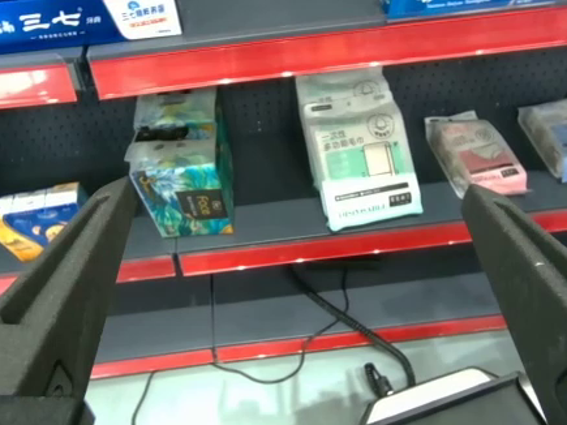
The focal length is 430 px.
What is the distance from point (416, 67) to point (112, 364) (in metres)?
0.966

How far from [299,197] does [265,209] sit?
7.1 centimetres

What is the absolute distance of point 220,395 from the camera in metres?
1.104

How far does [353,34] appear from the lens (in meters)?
0.447

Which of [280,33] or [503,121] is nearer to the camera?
[280,33]

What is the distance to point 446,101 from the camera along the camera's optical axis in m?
0.923

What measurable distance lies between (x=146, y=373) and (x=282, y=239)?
64.0 centimetres

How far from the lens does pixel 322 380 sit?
1126 mm

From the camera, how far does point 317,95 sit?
2.625 ft

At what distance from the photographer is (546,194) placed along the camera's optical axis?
816 mm

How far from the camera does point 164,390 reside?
1.107m

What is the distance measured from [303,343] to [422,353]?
0.327 metres

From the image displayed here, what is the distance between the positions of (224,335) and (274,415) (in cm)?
25.0

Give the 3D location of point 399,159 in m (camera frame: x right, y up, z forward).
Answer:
(0.209, 0.095, 0.774)

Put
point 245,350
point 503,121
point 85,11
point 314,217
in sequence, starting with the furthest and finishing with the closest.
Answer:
point 245,350, point 503,121, point 314,217, point 85,11

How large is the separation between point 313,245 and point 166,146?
0.308m

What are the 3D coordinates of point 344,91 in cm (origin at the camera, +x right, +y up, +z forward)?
(11.5, 22.7, 80.7)

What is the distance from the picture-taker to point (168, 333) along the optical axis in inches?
41.43

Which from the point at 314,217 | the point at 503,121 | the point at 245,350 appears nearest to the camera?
the point at 314,217

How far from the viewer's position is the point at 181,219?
28.55 inches

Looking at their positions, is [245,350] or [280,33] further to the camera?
[245,350]

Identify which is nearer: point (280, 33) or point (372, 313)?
point (280, 33)

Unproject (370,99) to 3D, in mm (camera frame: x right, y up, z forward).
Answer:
(163, 210, 800)
